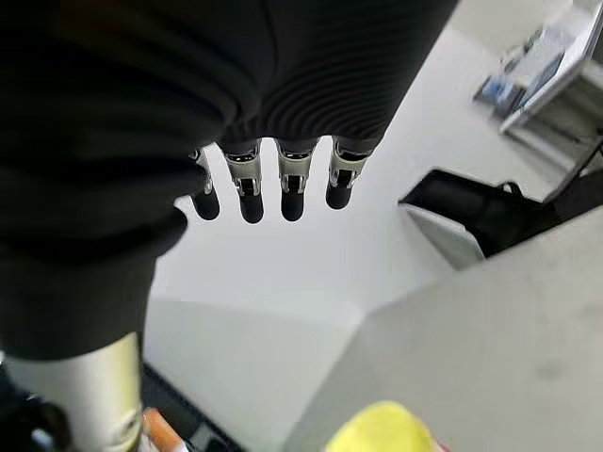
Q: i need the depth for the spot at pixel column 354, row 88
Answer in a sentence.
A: The camera is separated from the spot at pixel column 354, row 88 by 0.073 metres.
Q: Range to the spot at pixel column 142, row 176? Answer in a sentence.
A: From the viewpoint of this photo, the spot at pixel column 142, row 176 is 0.054 metres away.
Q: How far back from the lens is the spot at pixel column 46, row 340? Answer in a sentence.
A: The camera is separated from the spot at pixel column 46, row 340 by 0.062 metres.
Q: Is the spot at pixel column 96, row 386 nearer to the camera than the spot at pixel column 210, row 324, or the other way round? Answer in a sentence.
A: Between the spot at pixel column 210, row 324 and the spot at pixel column 96, row 386, the one closer to the camera is the spot at pixel column 96, row 386.
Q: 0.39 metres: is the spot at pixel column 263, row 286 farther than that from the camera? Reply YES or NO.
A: YES
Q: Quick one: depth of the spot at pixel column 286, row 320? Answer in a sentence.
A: The camera is separated from the spot at pixel column 286, row 320 by 0.689 metres.
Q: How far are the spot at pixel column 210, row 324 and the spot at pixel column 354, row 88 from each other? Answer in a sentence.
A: The spot at pixel column 354, row 88 lies at a distance from the spot at pixel column 210, row 324 of about 0.661 metres.
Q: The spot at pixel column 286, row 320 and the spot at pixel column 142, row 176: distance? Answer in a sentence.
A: In the real scene, the spot at pixel column 286, row 320 and the spot at pixel column 142, row 176 are separated by 0.665 metres, point to point.
